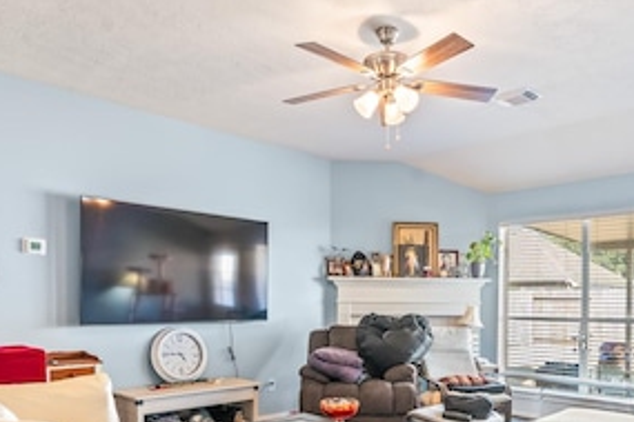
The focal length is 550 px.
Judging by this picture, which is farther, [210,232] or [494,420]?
[210,232]

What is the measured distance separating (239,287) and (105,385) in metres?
2.11

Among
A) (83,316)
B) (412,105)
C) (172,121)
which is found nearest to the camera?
(412,105)

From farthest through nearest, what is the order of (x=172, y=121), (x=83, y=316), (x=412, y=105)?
(x=172, y=121) > (x=83, y=316) > (x=412, y=105)

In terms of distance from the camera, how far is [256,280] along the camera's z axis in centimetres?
492

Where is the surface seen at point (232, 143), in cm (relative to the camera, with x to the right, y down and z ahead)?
(-69, -53, 507)

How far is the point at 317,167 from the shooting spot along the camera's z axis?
224 inches

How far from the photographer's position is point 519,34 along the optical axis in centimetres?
300

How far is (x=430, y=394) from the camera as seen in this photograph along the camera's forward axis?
405cm

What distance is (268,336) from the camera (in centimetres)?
504

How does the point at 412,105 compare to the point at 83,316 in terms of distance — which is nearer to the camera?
the point at 412,105

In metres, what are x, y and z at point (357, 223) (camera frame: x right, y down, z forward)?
(0.44, 0.17, 5.69)

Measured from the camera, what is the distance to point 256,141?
521 centimetres

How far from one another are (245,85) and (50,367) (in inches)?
87.0

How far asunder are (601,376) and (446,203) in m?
2.29

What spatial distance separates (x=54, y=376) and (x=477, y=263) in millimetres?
3773

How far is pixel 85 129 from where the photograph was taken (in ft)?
14.1

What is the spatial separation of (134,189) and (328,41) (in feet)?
6.72

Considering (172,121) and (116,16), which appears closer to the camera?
(116,16)

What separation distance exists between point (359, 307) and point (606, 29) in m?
3.27

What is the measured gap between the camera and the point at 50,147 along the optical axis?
13.5 feet

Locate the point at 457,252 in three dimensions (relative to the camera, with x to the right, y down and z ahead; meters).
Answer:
(1.47, 0.45, 5.60)

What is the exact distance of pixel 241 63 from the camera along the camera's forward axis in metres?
3.57
